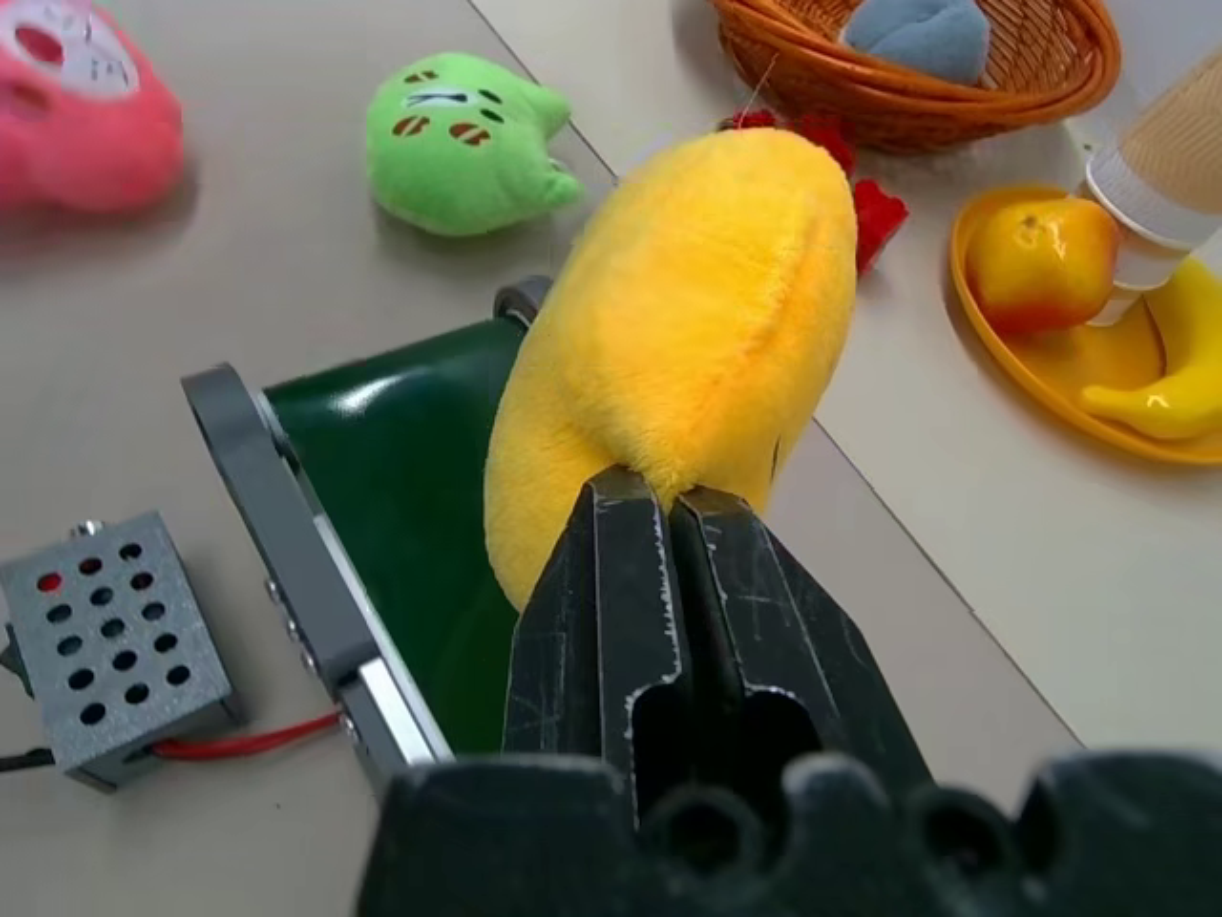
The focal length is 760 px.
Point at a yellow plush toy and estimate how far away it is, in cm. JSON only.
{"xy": [676, 362], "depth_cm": 10.2}
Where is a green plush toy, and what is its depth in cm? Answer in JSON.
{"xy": [461, 128], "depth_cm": 30.1}
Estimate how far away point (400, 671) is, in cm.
17.0
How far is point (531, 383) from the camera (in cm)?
11.8
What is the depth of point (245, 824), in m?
0.200
